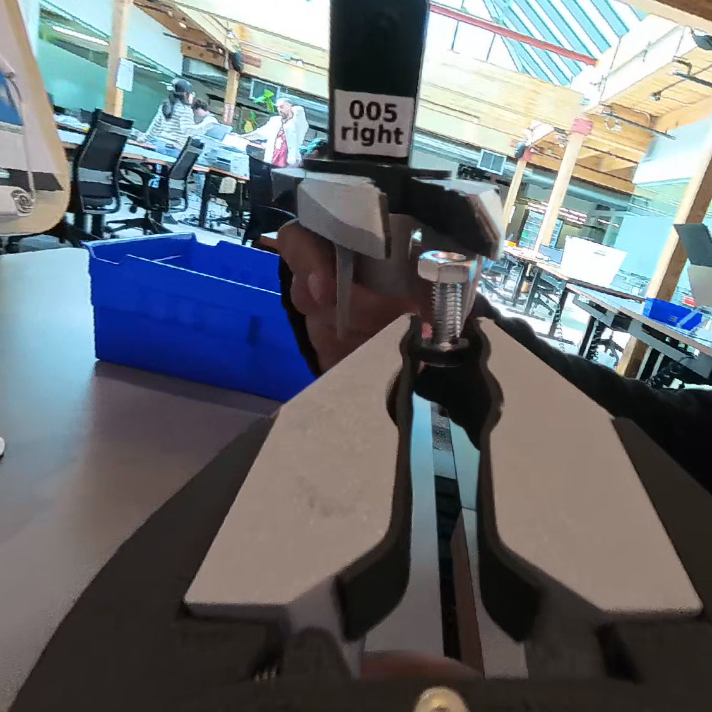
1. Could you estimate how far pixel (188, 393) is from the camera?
About 0.48 m.
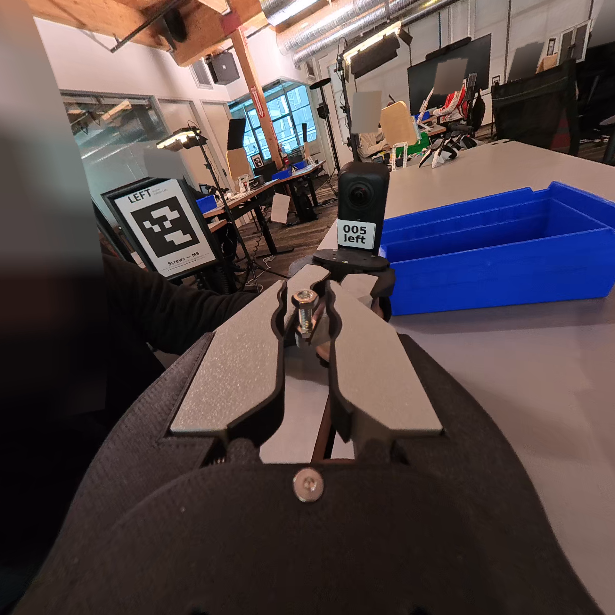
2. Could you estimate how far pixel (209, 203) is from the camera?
About 2.27 m.
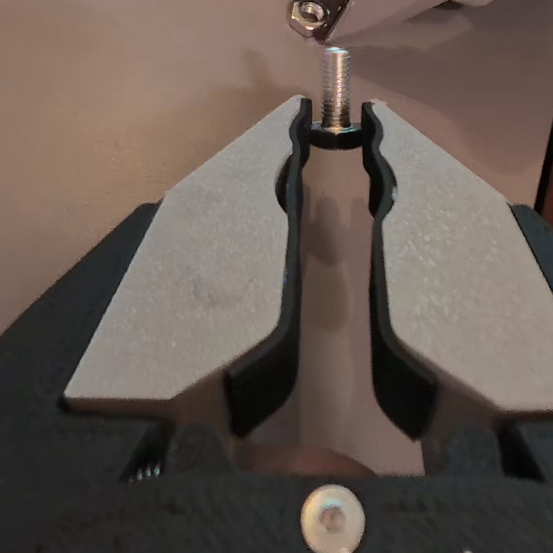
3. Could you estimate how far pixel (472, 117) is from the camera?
About 0.19 m.
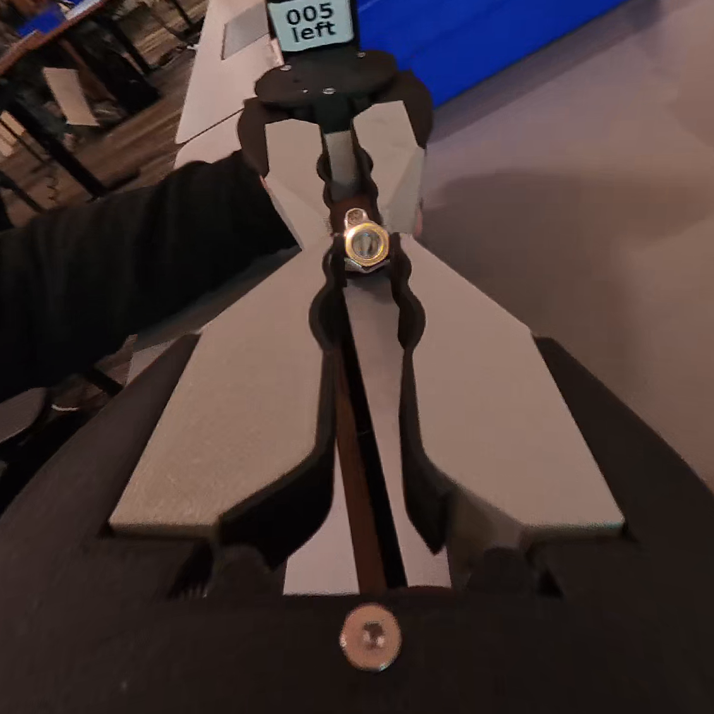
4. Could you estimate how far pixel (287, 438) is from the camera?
About 0.08 m.
